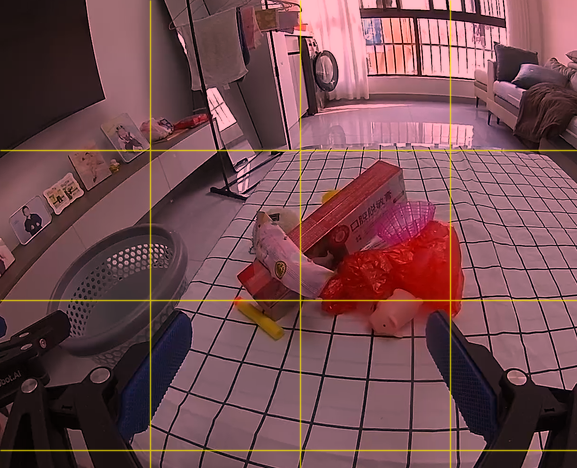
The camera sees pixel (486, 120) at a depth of 213 cm.
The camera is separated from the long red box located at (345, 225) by 29 cm.
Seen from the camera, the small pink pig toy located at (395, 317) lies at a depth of 23 cm.
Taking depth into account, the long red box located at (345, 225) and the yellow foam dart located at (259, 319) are 13 cm apart.
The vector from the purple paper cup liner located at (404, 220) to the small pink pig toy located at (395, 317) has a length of 11 cm.
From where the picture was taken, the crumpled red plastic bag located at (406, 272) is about 24 cm away.
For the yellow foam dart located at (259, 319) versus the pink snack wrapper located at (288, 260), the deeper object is the yellow foam dart.
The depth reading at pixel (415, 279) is 24 cm.
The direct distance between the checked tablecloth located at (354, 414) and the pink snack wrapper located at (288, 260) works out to 14 cm.
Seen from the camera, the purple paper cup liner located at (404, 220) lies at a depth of 29 cm.
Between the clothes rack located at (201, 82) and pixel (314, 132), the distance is 131 cm.
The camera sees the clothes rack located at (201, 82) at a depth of 122 cm.
